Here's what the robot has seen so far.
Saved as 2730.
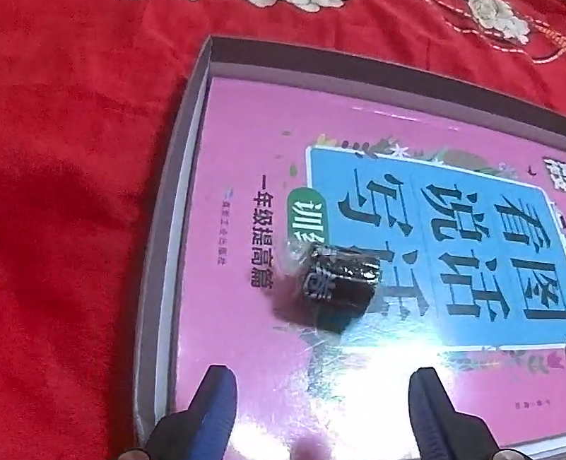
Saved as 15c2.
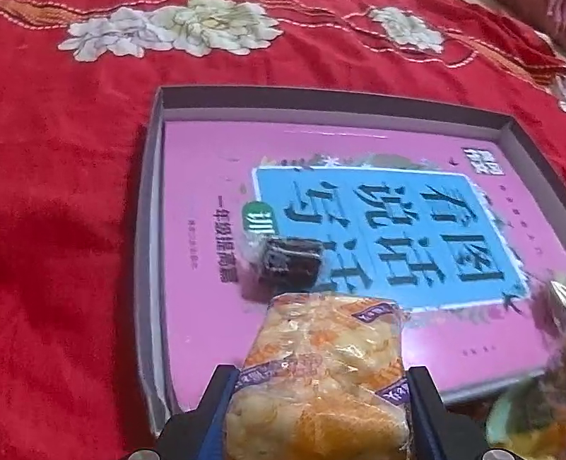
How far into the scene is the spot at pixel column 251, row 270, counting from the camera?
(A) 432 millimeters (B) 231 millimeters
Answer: (B)
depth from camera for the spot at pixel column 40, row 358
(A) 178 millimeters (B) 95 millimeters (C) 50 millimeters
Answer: (A)
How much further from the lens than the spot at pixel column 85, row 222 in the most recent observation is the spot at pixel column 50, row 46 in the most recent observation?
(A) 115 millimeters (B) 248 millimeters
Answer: (A)
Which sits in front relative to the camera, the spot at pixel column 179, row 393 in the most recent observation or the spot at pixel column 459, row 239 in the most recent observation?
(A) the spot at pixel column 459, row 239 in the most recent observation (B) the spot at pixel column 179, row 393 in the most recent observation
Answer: (B)
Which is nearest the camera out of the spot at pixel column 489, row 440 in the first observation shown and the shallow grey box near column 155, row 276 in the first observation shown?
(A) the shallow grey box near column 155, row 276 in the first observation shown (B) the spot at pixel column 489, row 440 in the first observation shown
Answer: (B)
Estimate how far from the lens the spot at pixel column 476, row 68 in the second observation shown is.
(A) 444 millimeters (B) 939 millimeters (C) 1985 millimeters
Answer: (A)
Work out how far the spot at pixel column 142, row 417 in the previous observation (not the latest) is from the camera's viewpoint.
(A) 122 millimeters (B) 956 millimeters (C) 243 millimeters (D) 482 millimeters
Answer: (A)
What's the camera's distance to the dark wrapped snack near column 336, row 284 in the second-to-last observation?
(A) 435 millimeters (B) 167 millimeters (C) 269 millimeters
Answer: (B)
